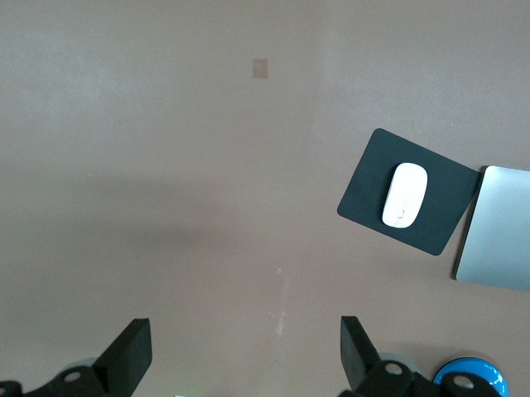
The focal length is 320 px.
the white mouse at (407, 189) physical width ... 6.0 centimetres
length (the white mouse at (407, 189)) ... 10.9 centimetres
